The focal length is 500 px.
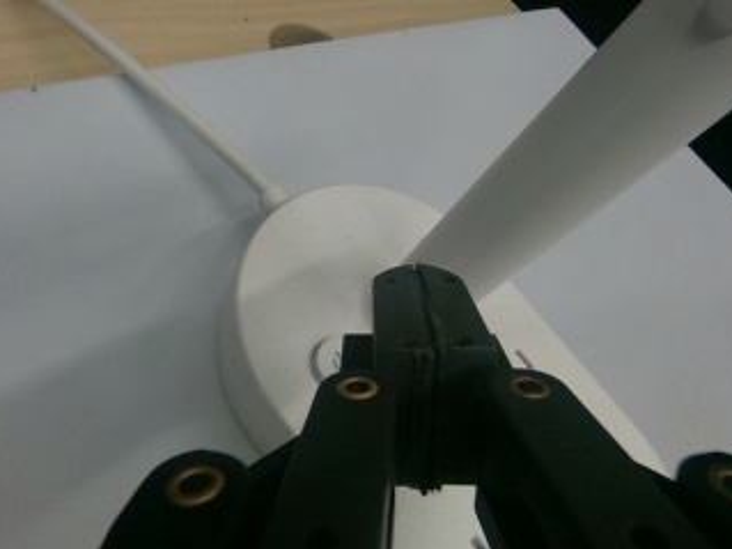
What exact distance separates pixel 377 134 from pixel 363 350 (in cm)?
17.2

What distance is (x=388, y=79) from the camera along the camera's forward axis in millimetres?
264

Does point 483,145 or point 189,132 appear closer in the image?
point 189,132

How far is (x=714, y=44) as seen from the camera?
67 millimetres

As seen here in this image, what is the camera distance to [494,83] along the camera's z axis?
0.307 meters

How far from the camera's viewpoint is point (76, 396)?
0.436 ft

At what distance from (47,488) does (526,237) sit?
128 millimetres

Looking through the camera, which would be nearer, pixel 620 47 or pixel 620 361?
pixel 620 47

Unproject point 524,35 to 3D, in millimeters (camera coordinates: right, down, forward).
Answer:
(115, -173, 359)

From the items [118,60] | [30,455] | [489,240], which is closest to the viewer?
[489,240]

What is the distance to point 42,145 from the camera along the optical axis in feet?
0.539

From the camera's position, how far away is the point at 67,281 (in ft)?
0.481

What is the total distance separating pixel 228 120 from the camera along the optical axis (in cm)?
20.5

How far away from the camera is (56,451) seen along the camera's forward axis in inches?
4.93

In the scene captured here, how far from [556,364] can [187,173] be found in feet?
0.483

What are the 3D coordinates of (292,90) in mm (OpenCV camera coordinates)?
(-34, -85, 230)

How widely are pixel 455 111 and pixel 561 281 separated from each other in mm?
109

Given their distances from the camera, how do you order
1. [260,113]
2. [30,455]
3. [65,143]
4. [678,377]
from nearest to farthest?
[30,455] < [65,143] < [260,113] < [678,377]

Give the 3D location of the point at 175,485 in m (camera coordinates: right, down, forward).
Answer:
(-0.021, 0.023, 0.054)

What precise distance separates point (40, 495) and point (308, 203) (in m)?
0.105

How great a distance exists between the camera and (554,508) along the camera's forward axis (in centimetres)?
5.2

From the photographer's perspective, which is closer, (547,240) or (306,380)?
(547,240)

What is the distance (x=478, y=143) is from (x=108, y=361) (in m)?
0.208
